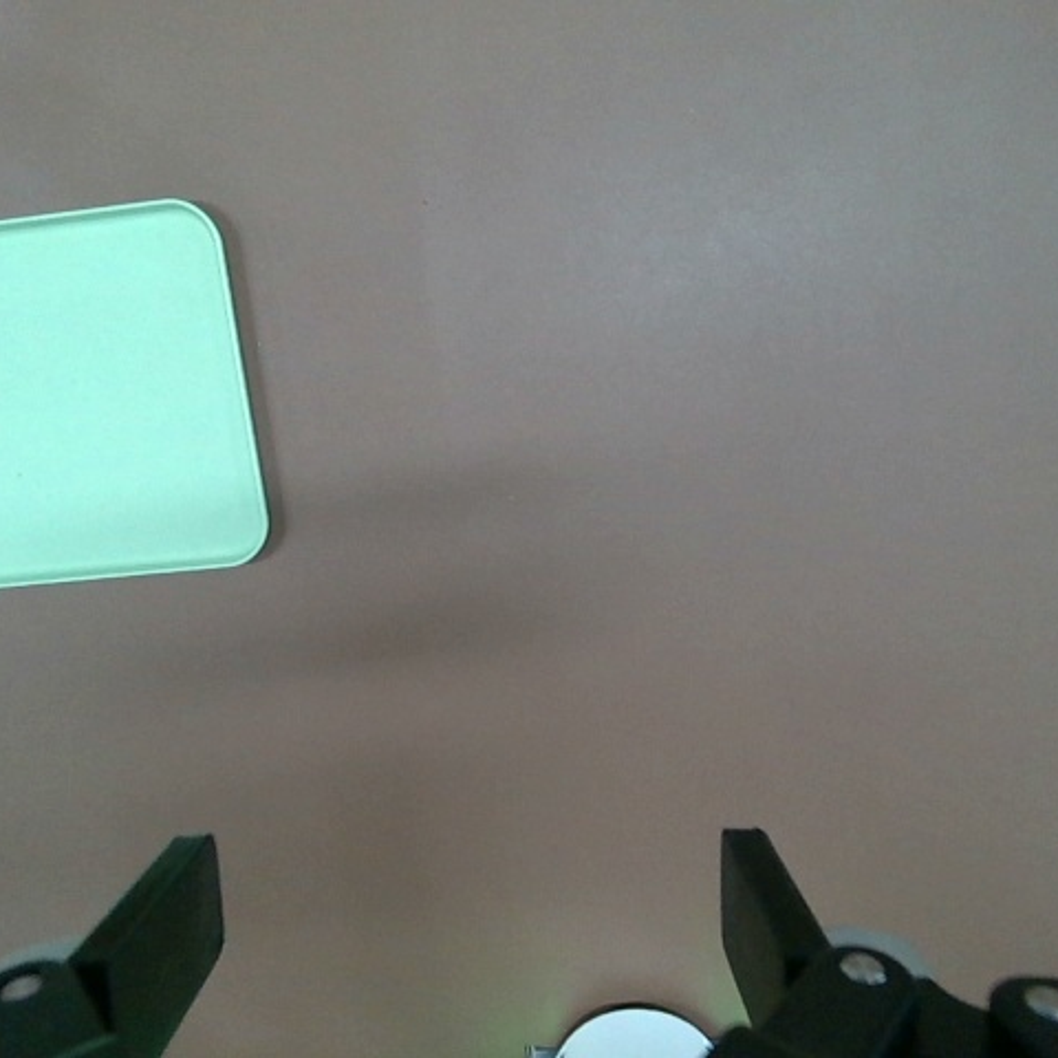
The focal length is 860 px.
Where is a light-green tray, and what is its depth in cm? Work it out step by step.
Position in the image: (34, 419)
Edges: (11, 222), (46, 584)
Size in the image = sqrt((46 - 11)^2 + (584 - 222)^2) = 364 px
Real size: about 26.9 cm
Distance = focal length * real size / size in the image = 860 * 26.9 / 364 = 63.6 cm
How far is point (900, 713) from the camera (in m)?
0.65
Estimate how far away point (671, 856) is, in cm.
68.7
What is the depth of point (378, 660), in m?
0.67
